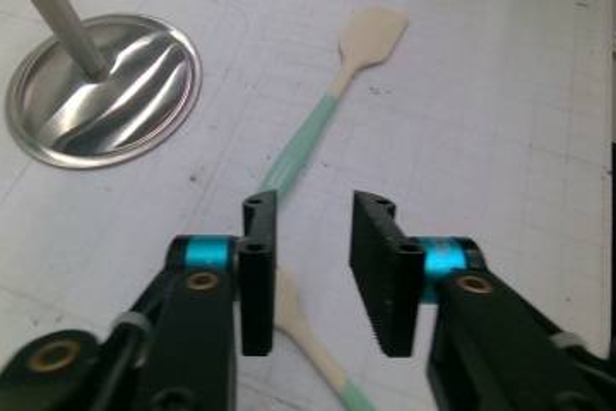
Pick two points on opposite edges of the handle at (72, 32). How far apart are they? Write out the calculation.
Actual span ≈ 1.8 cm
Edge pixels: (60, 42), (82, 26)
Span in the image = √((82 - 60)² + (42 - 26)²) = 27 px
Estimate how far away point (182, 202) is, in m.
0.240
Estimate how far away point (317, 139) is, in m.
0.256
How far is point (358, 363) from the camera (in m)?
0.200
